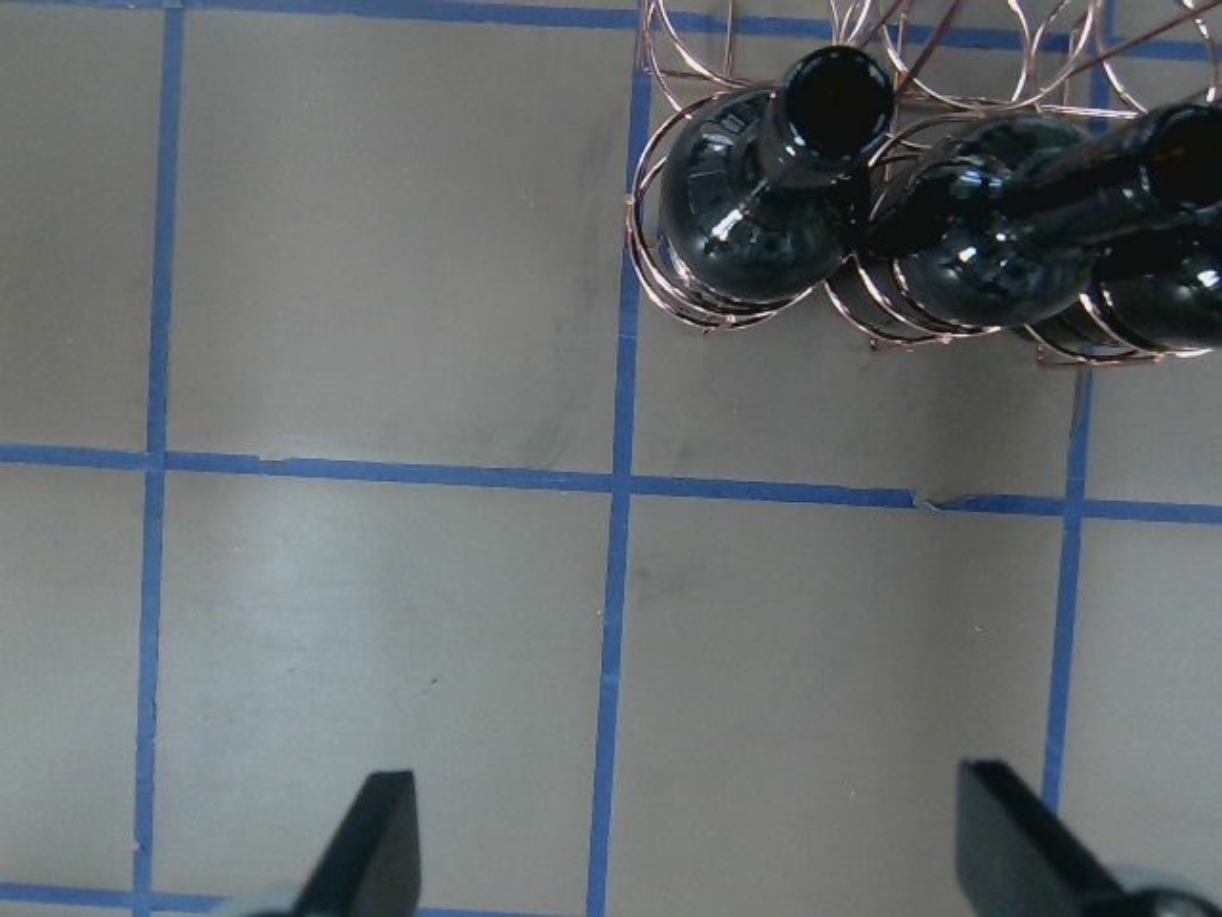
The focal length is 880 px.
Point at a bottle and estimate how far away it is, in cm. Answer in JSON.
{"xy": [825, 115], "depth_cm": 20.5}
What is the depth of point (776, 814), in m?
0.47
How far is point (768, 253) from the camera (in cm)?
28.8
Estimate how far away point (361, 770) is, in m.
0.47
